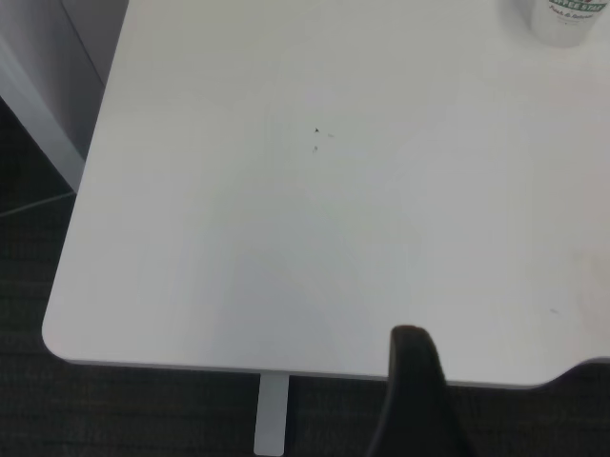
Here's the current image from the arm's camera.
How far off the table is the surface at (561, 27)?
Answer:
1.0 inches
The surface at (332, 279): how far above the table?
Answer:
0.0 inches
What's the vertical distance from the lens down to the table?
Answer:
18.6 inches
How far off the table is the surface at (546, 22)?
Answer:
0.7 inches
